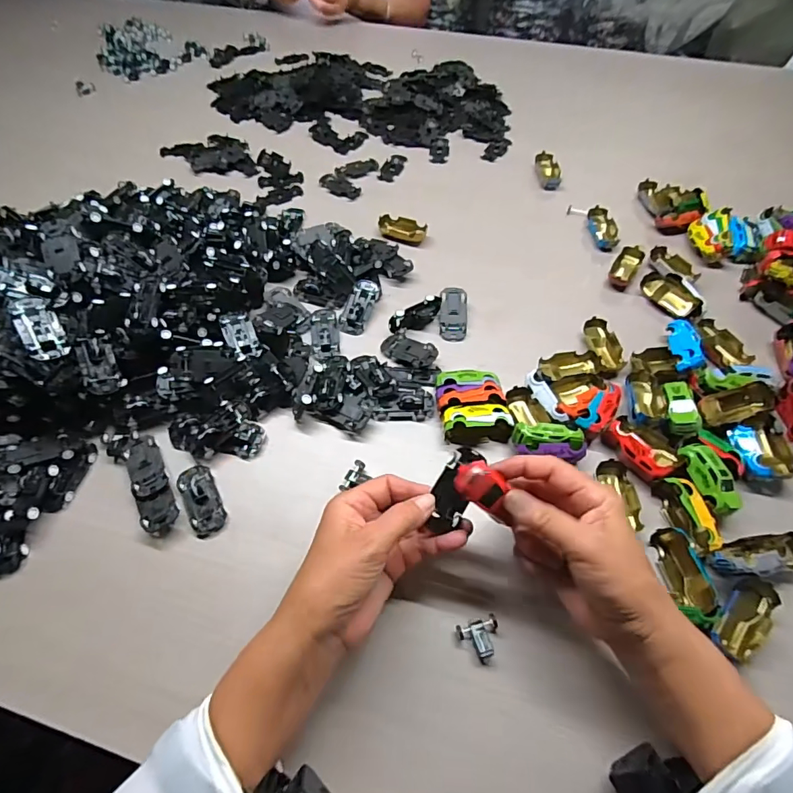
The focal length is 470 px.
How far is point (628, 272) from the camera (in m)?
0.561
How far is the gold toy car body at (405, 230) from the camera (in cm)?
61.0
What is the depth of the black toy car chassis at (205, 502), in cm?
41.8
